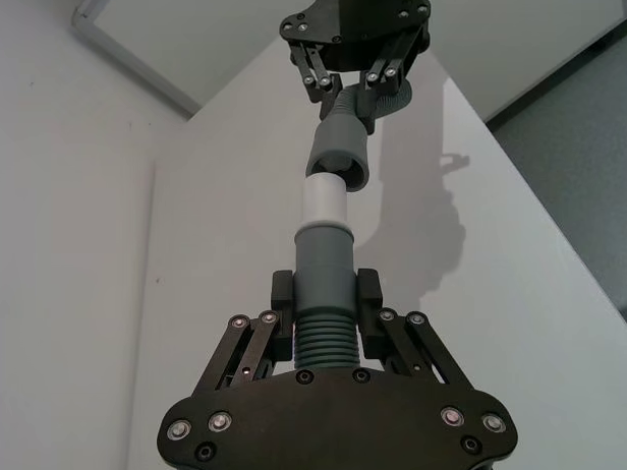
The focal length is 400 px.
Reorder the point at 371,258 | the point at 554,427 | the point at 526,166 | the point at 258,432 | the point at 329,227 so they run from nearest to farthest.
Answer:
the point at 258,432 < the point at 329,227 < the point at 554,427 < the point at 371,258 < the point at 526,166

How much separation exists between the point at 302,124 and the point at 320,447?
1.706 feet

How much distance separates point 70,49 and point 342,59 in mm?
804

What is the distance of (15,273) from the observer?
1.614 feet

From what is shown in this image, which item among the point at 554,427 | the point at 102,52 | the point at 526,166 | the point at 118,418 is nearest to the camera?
the point at 554,427

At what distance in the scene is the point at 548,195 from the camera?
1073mm

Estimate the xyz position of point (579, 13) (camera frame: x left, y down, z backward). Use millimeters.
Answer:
(-676, -562, -1018)

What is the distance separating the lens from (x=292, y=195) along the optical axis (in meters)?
0.50

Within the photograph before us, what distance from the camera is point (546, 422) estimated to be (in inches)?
9.25

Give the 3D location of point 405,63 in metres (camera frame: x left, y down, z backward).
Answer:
(-0.056, -0.104, -0.242)

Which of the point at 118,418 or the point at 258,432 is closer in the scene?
the point at 258,432

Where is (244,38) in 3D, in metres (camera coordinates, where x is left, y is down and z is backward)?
(0.160, -0.460, -0.932)

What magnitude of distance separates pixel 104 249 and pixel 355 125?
0.55 m

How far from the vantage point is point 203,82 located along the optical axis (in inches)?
39.24

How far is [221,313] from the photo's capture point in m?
0.45

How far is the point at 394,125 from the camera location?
45.7 centimetres

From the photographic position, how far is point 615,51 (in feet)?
3.83

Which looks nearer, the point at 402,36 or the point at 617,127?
the point at 402,36

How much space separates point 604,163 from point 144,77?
1172 millimetres

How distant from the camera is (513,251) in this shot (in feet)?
0.99

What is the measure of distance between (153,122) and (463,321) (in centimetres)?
84.1

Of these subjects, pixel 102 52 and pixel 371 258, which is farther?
pixel 102 52

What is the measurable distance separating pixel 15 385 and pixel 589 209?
1182 millimetres
